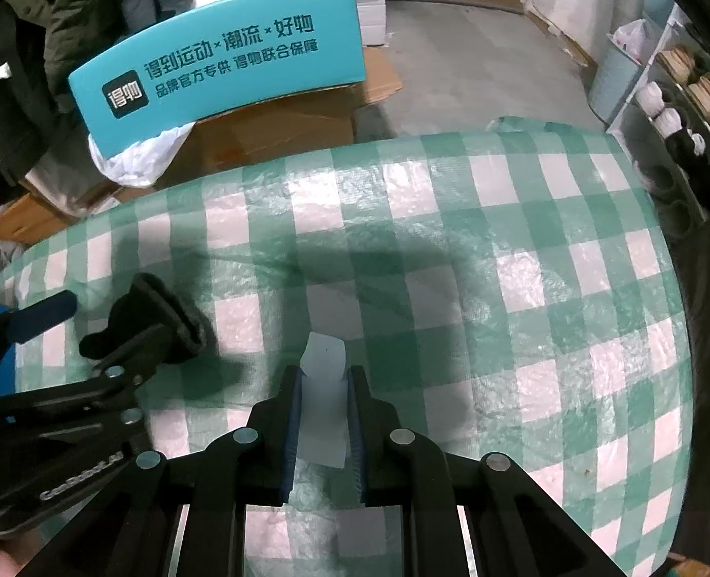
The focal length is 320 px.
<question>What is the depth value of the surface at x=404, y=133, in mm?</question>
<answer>~675 millimeters</answer>
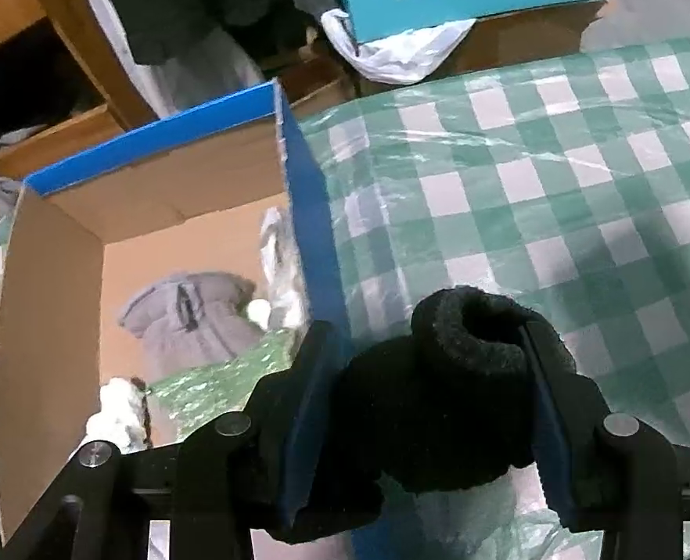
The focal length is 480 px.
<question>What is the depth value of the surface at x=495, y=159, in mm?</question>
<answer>~346 millimeters</answer>
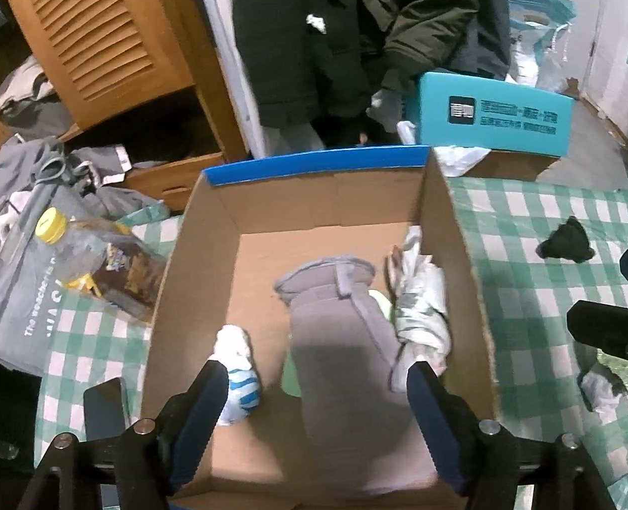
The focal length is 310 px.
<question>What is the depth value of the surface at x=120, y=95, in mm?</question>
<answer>~558 millimeters</answer>
